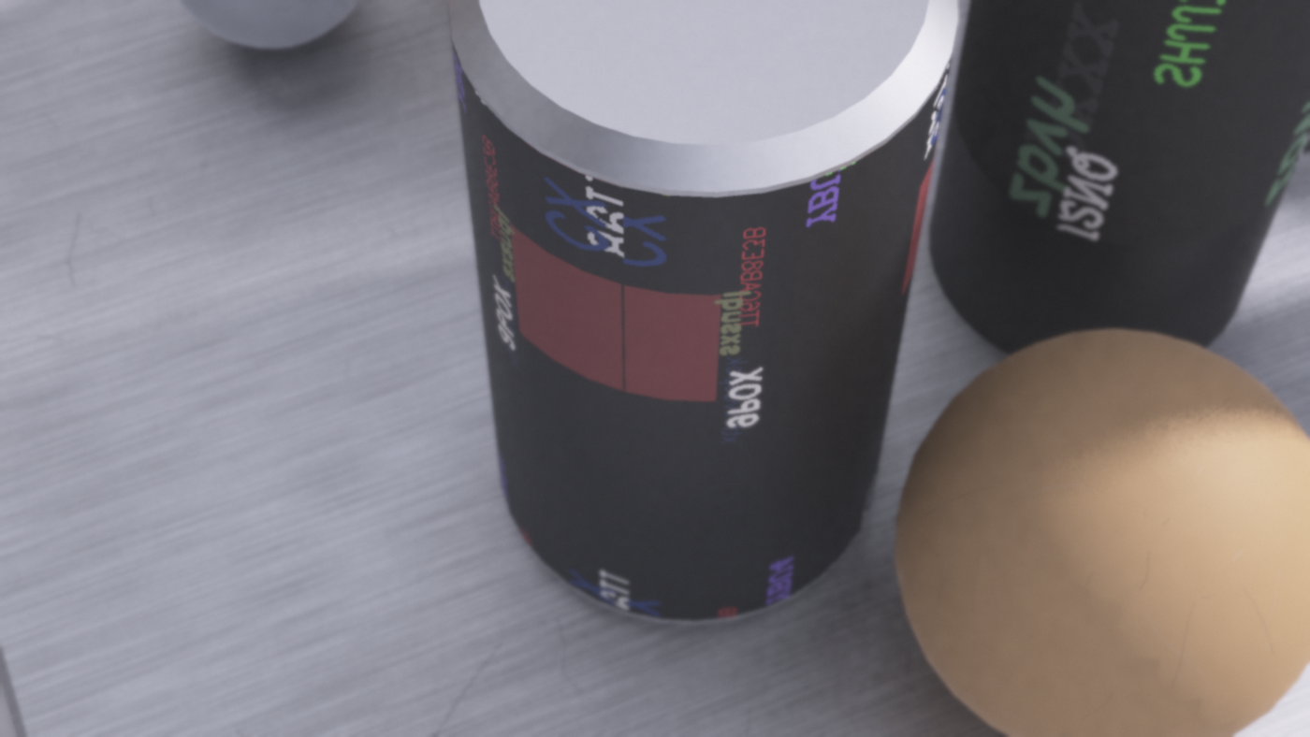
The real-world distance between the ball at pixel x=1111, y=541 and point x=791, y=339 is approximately 53 millimeters.
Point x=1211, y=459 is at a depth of 292 millimeters.
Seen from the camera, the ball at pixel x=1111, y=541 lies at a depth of 289 millimeters.
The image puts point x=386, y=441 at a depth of 371 millimeters.
